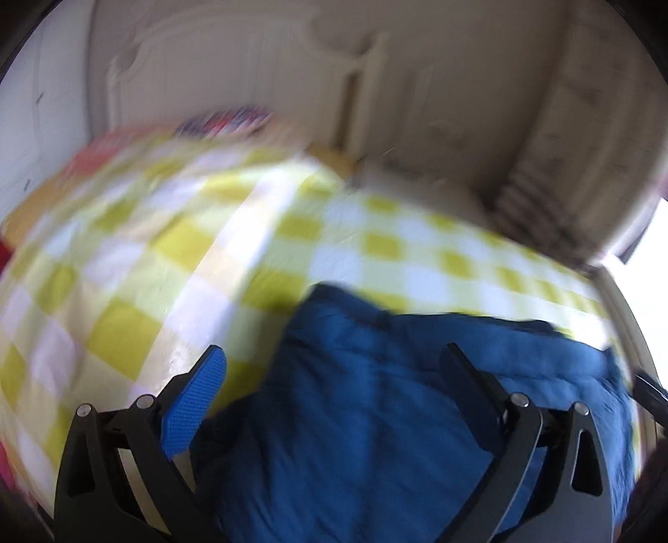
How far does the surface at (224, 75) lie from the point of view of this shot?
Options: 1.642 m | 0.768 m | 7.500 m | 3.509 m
0.768 m
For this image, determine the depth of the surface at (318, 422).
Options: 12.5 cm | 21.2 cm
12.5 cm
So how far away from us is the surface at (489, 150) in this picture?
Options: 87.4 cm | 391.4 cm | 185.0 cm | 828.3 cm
87.4 cm
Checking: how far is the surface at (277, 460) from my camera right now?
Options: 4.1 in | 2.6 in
4.1 in
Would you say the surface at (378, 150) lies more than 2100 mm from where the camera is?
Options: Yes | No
No
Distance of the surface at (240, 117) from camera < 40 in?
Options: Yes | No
Yes
